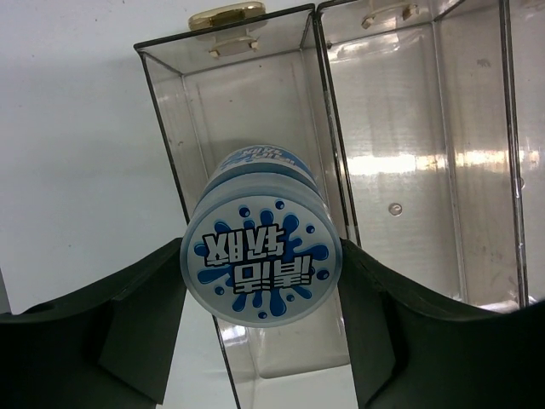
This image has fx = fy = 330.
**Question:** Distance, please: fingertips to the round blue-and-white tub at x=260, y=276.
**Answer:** 3.0 centimetres, roughly.

